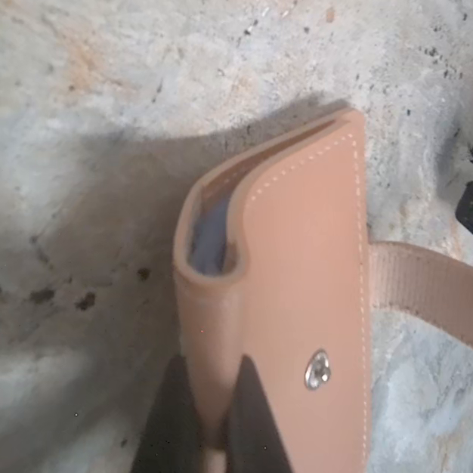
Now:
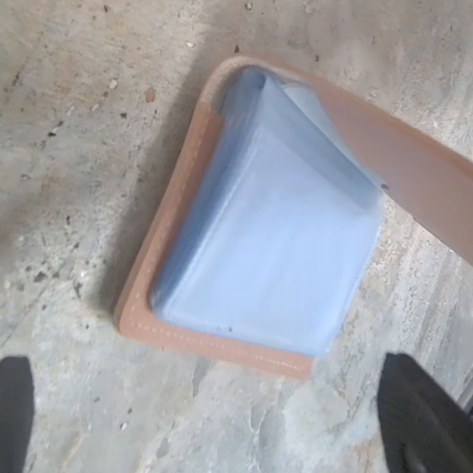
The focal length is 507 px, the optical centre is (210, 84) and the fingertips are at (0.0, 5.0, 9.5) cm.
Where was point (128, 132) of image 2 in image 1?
[307, 49]
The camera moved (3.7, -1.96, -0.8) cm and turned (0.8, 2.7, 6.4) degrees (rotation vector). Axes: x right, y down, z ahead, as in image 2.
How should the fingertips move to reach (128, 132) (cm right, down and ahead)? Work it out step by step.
Same point in image 1: (307, 49)
Lens distortion: small
Corrected for the turn = (307, 49) rotated by (-0.8, -2.7, -6.4) degrees = (278, 47)
Disparity in x = 278 - 128 = 150 px
Pixels from centre = 278 - 210 = 68 px
Depth = (focal length · move right - pixels from centre · move ahead) / disparity = (507 · 3.7 - 68 · (-0.8)) / 150 = (1875.9 - (-54.4)) / 150 = 1930.3 / 150 = 12.9 cm
Right of the camera = (x - centre x) · depth / focal length = (128 - 210) · 12.9 / 507 = -2.1 cm
Down from the camera = (y - centre y) · depth / focal length = (132 - 84) · 12.9 / 507 = 1.2 cm
From the fingertips = (right, down, depth) - fingertips = (-2.1, 1.2, 12.9) - (0.0, 5.0, 9.5) = (-2.1, -3.8, 3.4) cm
Would closing now pinch that exact spot? no
